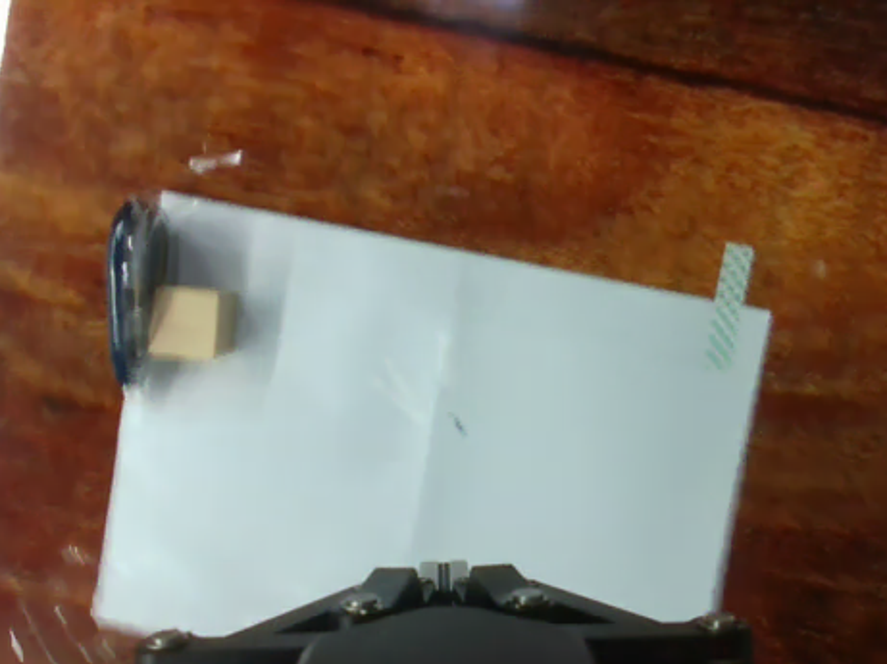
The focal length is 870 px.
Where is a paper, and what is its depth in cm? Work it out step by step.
Pixel: (464, 405)
Opposite edges: (124, 406), (728, 521)
Span in pixels = √((728 − 124)² + (521 − 406)²) = 615 px
Real span ≈ 29.2 cm
Depth = focal length × real span ÷ span in pixels = 870 × 29.2 ÷ 615 = 41.3 cm
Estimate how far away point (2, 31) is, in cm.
39.7
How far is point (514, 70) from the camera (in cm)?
39.8
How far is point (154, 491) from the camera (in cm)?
41.6
